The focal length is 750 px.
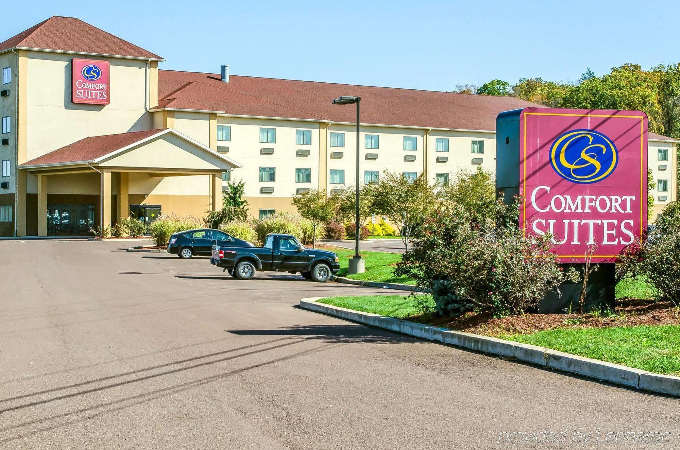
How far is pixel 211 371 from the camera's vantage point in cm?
949

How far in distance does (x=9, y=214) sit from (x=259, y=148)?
19904 mm

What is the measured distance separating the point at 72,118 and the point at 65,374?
5112 centimetres

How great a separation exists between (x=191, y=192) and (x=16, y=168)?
13.0 m

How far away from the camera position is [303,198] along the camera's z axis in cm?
4100

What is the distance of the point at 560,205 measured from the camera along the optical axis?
512 inches

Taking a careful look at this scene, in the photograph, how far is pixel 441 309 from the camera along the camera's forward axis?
12844 millimetres

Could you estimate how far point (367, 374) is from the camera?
932 cm

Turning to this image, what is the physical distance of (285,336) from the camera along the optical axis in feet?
40.9

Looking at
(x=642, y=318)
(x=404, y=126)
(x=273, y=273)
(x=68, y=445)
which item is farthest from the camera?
(x=404, y=126)

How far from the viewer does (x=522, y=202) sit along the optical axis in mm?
12734

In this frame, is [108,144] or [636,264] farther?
[108,144]

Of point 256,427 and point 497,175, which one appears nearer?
point 256,427

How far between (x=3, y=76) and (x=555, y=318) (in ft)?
181

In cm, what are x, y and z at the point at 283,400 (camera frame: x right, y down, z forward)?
(-60, 185, 795)

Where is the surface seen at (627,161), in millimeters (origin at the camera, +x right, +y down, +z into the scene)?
(5030, -1111, 13203)

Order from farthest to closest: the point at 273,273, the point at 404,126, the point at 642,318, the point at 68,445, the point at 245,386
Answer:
the point at 404,126 → the point at 273,273 → the point at 642,318 → the point at 245,386 → the point at 68,445

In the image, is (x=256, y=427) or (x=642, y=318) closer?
(x=256, y=427)

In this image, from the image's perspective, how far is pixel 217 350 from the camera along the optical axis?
1101 centimetres

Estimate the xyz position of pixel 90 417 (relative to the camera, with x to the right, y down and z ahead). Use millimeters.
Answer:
(-2382, 1842, 7207)

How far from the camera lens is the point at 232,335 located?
12.5 metres

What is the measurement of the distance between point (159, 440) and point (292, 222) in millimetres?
36037

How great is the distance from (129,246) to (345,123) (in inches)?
1034
